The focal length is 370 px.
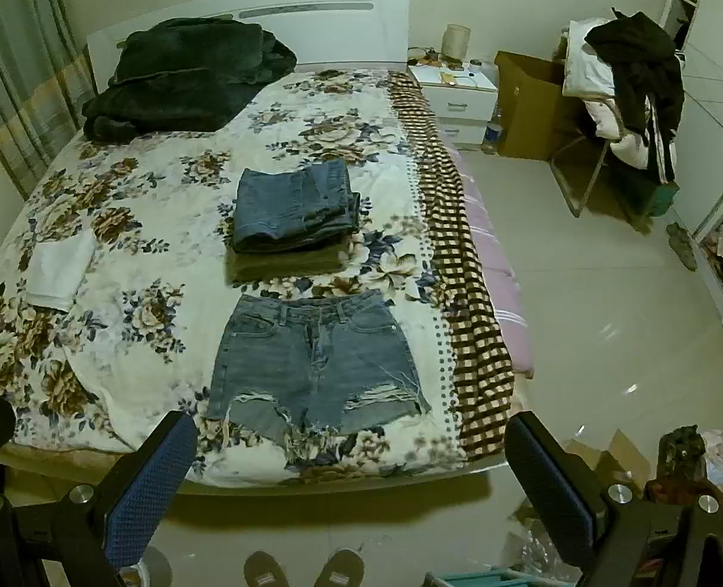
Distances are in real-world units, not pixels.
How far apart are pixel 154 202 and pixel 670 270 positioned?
2.419 m

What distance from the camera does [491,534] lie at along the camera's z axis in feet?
2.988

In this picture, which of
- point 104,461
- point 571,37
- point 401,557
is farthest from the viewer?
point 571,37

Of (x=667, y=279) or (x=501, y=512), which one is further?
(x=667, y=279)

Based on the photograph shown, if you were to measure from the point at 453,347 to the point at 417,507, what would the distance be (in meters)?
0.550

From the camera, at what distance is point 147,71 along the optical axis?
114.5 cm

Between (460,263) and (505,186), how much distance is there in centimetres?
116.6

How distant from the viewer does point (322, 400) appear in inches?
28.01

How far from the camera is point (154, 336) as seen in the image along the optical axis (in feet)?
2.475

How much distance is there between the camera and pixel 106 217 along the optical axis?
957 mm

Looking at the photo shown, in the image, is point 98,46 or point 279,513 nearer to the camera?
point 279,513

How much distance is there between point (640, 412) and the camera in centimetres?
111.1

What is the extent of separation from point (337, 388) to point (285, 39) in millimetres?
1699

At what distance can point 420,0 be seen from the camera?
146.4 centimetres

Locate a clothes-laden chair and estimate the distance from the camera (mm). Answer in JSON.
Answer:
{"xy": [622, 100], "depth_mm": 1208}

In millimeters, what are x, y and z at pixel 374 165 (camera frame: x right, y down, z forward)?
(40, -393, 1095)

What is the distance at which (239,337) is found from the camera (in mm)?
768

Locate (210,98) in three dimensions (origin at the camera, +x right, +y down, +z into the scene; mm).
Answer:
(-571, -751, 1203)
